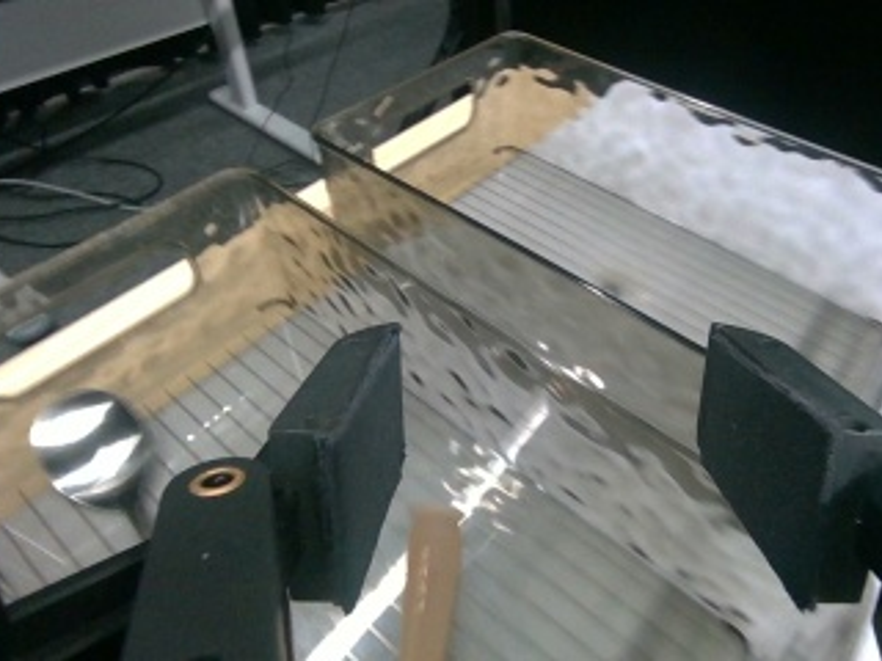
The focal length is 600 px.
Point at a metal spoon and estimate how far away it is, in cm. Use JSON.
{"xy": [86, 436], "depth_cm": 22.0}
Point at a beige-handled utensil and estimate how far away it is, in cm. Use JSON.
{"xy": [436, 541], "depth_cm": 22.1}
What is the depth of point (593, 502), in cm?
21.9
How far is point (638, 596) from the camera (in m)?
0.21
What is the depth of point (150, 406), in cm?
25.2
